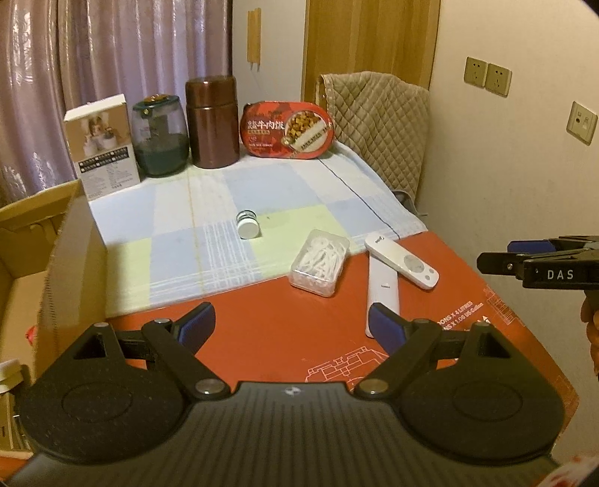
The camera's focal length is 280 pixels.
Judging from the image, how far is the open cardboard box @ (x=56, y=255) from the point at (x=481, y=54) (inches)?
41.8
Judging from the image, how far is the white carton @ (x=101, y=144) from the checked cloth @ (x=187, y=240) (inches)?
11.1
Judging from the image, how far is the brown canister @ (x=212, y=122) from the small white-capped bottle @ (x=248, y=225) (inches)?
10.8
Judging from the image, how far is the red food pack @ (x=286, y=129) from the red sheet @ (x=262, y=337) (inches)?
18.3
Judging from the image, how far is the point at (x=212, y=246) from the point at (x=337, y=196) (inches)?
9.8
Judging from the image, how far is the point at (x=261, y=260) from the point at (x=377, y=14) (inches)?
29.6
